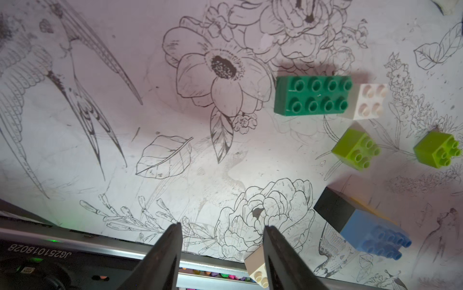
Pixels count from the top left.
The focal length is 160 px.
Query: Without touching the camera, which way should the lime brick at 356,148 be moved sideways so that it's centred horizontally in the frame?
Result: Left
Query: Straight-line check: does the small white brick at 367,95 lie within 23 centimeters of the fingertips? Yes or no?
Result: Yes
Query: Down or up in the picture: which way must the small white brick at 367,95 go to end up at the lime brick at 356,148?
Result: Down
